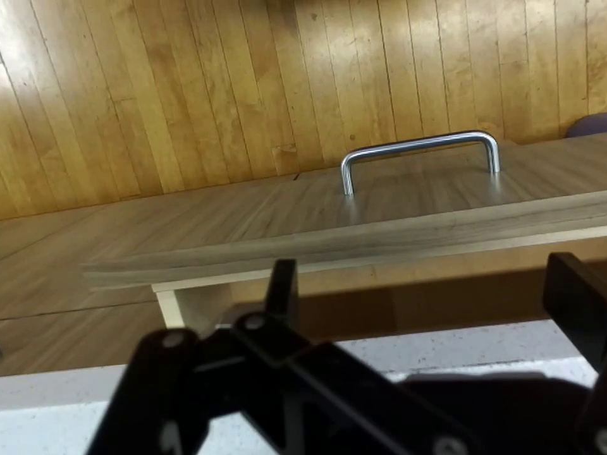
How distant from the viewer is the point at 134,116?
108.3cm

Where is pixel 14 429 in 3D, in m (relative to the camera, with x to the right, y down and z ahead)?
(-0.160, 0.112, 0.268)

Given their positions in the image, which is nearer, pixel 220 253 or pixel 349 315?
pixel 220 253

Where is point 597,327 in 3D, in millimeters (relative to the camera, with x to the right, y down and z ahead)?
(82, 28, 125)

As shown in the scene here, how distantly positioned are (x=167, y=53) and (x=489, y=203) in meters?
0.937

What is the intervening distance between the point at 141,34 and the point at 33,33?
26.0cm

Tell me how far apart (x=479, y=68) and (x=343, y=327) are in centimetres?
74.3

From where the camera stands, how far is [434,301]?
0.369 metres

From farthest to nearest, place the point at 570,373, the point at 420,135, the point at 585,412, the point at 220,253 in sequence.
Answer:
1. the point at 420,135
2. the point at 220,253
3. the point at 570,373
4. the point at 585,412

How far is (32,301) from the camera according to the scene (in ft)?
1.752

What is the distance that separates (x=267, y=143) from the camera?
41.03 inches

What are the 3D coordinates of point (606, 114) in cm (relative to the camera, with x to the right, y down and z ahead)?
(60.8, -22.7, 89.3)

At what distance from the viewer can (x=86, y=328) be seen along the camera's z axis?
43.6 centimetres

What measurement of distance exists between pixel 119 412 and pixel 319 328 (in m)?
0.311

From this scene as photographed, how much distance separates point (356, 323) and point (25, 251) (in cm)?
61.9

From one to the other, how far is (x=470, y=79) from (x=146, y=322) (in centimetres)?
79.9

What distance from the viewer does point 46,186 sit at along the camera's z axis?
1.174 m

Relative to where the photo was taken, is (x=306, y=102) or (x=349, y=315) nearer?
(x=349, y=315)

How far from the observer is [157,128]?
42.51 inches

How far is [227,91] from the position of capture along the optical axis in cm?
102.3

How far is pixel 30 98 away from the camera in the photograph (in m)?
1.121

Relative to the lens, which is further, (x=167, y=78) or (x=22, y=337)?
(x=167, y=78)

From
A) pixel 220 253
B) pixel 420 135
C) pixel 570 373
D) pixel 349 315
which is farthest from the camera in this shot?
pixel 420 135
